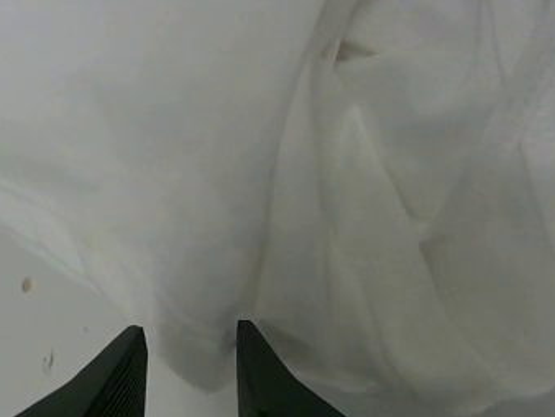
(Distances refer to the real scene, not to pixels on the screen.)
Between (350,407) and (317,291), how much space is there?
3.2 centimetres

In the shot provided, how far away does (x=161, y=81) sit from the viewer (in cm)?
16.4

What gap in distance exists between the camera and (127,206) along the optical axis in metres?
0.174

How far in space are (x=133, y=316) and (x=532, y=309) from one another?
10.2cm

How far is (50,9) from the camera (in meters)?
0.176

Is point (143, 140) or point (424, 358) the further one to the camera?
point (143, 140)

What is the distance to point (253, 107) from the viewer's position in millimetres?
149

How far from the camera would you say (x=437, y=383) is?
0.420ft

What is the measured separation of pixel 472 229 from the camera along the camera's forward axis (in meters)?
0.137

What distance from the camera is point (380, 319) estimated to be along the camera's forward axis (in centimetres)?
13.5

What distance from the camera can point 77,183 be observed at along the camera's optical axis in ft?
0.592

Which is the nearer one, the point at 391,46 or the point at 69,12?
the point at 391,46

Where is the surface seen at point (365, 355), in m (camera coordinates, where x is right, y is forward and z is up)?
(0.019, 0.140, -0.032)

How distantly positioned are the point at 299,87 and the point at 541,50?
0.047 meters

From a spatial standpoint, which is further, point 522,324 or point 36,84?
point 36,84

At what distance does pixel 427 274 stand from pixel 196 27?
0.079 meters

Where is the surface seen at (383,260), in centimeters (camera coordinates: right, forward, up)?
(2.2, 13.8, -1.1)

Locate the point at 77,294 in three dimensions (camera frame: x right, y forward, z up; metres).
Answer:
(-0.063, 0.199, -0.027)

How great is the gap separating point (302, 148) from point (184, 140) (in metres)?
0.034

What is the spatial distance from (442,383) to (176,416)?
0.283ft

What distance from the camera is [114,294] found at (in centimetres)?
17.9
